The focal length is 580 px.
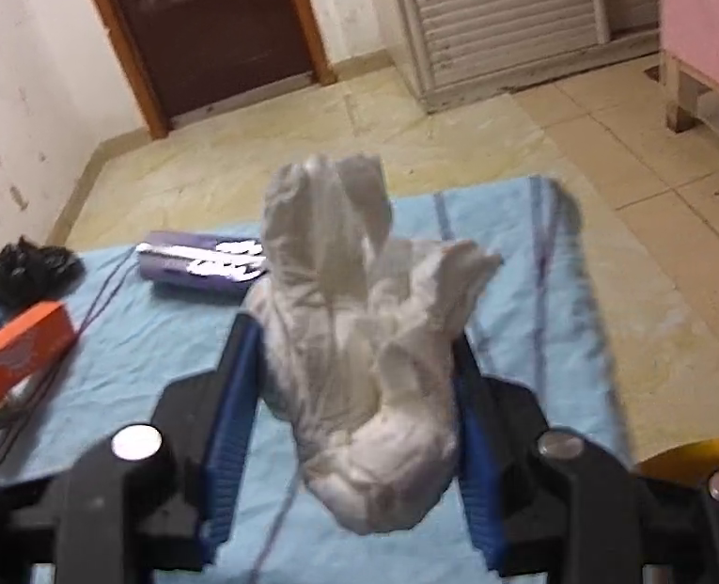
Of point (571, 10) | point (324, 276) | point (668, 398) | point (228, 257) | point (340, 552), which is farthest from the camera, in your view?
point (571, 10)

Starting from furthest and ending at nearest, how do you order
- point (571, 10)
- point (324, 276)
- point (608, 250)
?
point (571, 10), point (608, 250), point (324, 276)

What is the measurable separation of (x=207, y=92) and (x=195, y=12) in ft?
1.274

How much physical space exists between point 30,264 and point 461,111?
6.091 feet

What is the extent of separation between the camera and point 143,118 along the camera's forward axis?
8.142 feet

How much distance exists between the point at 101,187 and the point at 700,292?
7.513ft

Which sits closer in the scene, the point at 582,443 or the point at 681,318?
the point at 582,443

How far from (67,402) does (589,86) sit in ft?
6.695

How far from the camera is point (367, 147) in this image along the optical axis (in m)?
1.977

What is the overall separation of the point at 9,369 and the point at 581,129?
5.836 ft

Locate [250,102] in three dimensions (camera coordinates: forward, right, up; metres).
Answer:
(2.558, -0.509, 0.875)

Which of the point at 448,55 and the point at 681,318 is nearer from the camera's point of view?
the point at 681,318

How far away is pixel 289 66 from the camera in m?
2.482

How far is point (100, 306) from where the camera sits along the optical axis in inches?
13.16

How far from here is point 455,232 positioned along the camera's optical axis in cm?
29.8

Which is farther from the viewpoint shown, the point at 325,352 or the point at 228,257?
the point at 228,257

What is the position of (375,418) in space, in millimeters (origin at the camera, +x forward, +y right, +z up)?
(96, 3, -21)

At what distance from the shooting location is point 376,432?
94mm

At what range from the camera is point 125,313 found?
12.66 inches

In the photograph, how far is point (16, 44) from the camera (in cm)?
191.8

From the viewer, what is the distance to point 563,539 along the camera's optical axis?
0.070 metres

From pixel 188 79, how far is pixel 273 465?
257.4cm

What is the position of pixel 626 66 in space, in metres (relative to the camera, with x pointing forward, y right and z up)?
(1.912, 1.026, 0.820)
